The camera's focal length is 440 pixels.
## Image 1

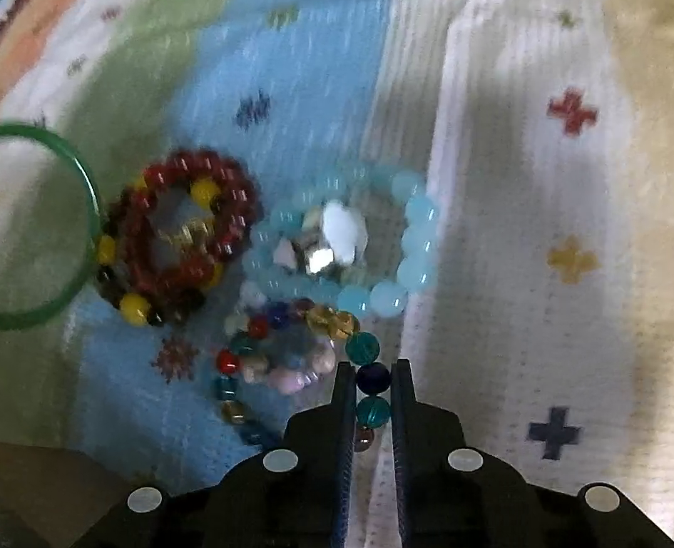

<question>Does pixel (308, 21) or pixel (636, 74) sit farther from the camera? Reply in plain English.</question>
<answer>Pixel (308, 21) is further away.</answer>
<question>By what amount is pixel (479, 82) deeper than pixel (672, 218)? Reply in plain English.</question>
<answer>0.035 m, approximately.</answer>
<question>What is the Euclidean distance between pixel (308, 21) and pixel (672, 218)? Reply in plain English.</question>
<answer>0.191 m or so.</answer>
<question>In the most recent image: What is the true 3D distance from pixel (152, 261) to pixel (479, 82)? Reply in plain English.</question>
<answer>The distance is about 0.158 m.</answer>
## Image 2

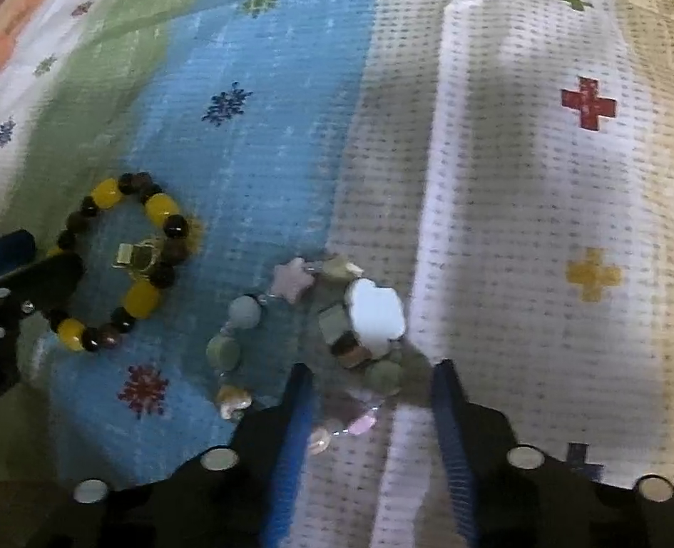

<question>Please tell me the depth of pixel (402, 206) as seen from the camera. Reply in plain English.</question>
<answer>It's 0.133 m away.</answer>
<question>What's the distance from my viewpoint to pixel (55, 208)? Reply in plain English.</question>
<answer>It's about 0.186 m away.</answer>
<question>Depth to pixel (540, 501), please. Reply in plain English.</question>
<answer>Approximately 0.062 m.</answer>
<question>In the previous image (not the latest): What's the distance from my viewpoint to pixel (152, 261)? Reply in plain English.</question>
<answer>Looks like 0.184 m.</answer>
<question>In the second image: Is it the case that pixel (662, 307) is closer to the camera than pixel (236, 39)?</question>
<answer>yes</answer>
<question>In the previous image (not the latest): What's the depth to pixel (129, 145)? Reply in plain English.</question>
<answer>Approximately 0.215 m.</answer>
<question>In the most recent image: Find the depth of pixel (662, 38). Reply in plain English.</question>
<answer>I'd estimate 0.120 m.</answer>
